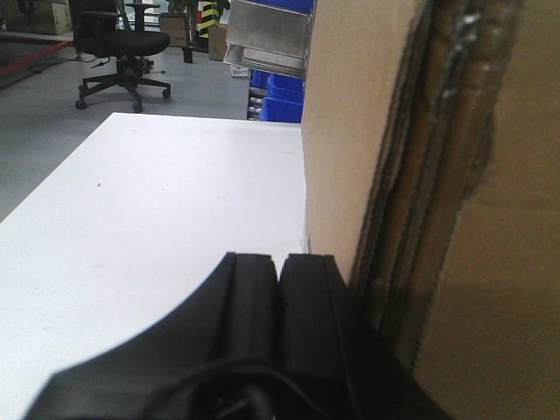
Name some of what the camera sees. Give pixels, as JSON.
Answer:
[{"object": "yellow-and-black striped post", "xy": [208, 13]}, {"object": "smooth grey floor", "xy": [52, 131]}]

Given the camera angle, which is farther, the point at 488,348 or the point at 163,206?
the point at 163,206

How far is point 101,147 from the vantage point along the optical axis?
2.038 feet

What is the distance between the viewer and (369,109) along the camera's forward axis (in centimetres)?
11.2

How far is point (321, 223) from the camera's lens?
0.605 ft

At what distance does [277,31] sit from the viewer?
0.729 meters

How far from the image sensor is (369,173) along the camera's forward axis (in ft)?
0.337

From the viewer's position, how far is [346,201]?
5.11 inches

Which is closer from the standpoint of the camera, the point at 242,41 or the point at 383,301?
the point at 383,301

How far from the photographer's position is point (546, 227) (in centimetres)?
8.6

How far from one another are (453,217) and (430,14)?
39mm

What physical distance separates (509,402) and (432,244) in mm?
54

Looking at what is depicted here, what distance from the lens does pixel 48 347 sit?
30.9cm

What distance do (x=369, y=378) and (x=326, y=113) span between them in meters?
0.163

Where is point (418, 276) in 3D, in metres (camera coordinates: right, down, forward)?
(0.033, 0.019, 0.095)

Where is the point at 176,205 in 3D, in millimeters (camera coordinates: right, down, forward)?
(-109, 17, 496)

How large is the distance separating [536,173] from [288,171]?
51.6 cm

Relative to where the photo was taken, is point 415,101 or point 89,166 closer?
point 415,101
